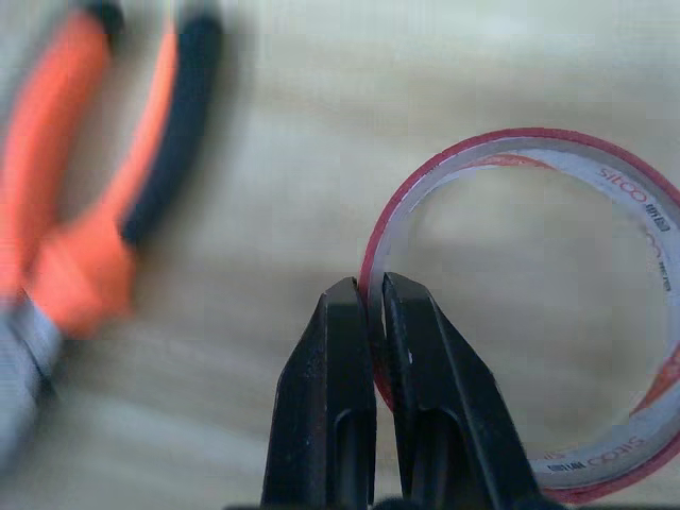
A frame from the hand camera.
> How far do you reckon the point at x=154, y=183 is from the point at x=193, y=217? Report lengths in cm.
1.6 cm
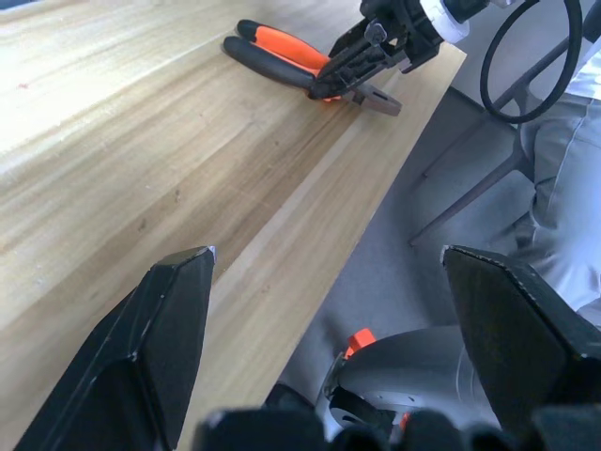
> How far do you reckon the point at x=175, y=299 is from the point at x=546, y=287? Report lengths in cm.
7.3 cm
